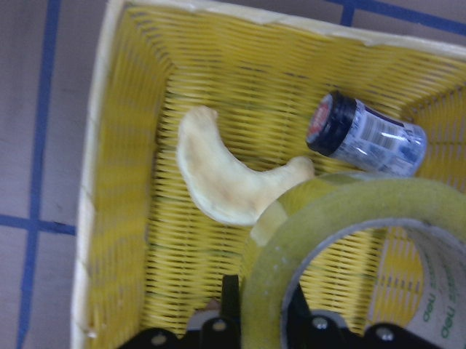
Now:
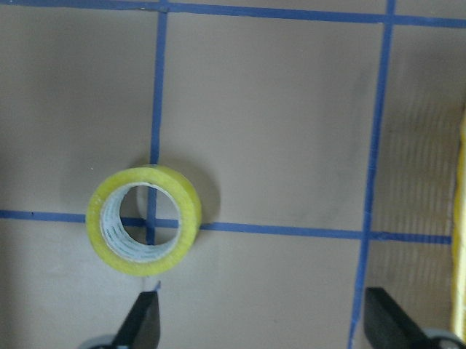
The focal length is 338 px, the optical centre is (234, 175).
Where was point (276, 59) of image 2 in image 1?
out of view
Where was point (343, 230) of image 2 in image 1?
[2, 215]
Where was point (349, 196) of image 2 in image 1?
[10, 171]
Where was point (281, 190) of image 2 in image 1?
out of view
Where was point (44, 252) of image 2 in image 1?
out of view
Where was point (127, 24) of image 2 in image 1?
out of view
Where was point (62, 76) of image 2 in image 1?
out of view
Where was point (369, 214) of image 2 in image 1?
[37, 198]
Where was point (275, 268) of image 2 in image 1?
out of view
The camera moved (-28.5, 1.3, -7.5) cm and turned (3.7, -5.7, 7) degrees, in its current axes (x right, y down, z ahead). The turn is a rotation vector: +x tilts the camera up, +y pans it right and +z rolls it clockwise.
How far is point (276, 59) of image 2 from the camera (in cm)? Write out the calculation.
Same point in image 1: out of view, so can't triangulate
Depth by eye ≈ 36.3 cm
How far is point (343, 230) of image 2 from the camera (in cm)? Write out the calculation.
Same point in image 1: (2, 215)
Lens distortion: small
Without the rotation = (2, 215) rotated by (-3.7, 5.7, -7) degrees = (53, 259)
Disparity in x = 53 - 343 = -290 px
Pixels from centre = 53 - 234 = -181 px
Depth = (focal length · move right - pixels from centre · move ahead) / disparity = (338 · (-28.5) - (-181) · (-7.5)) / (-290) = (-9633 - 1357.5) / (-290) = -10990.5 / (-290) = 37.9 cm
